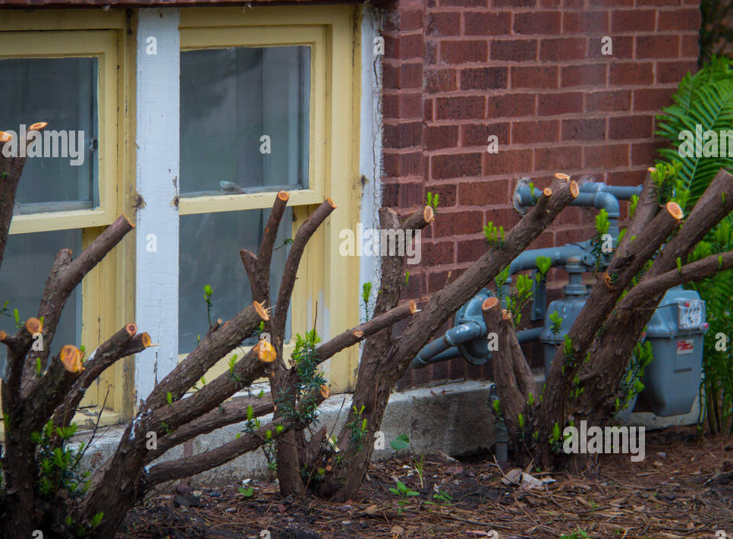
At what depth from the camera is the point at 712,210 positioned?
8.88 m

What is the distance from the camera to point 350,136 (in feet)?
33.2

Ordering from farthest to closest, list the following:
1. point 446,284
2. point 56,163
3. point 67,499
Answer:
point 446,284 > point 56,163 > point 67,499

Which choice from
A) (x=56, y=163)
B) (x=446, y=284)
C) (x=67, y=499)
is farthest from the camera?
(x=446, y=284)

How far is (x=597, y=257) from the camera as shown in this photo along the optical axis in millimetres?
9847

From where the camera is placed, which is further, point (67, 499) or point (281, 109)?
point (281, 109)

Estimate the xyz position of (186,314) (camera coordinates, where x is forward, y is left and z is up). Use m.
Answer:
(9.86, 0.72, -0.18)

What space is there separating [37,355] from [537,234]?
205 cm

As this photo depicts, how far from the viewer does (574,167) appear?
11270mm

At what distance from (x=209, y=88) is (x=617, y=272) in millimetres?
1744

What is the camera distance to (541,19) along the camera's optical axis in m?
10.8

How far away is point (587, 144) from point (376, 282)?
1.54 metres

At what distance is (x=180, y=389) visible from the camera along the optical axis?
7.30m

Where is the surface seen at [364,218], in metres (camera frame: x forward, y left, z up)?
(10.23, 0.01, 0.21)

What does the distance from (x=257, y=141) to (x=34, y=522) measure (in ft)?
9.23

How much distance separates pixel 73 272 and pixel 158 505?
7.39 feet

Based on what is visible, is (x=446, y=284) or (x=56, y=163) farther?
(x=446, y=284)

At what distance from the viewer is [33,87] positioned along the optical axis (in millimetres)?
8799

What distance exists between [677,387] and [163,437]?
377cm

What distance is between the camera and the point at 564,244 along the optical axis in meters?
11.3

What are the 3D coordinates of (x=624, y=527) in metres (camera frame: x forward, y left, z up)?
(9.11, -0.96, -0.96)

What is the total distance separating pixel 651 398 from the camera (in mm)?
10694

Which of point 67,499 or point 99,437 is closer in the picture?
point 67,499
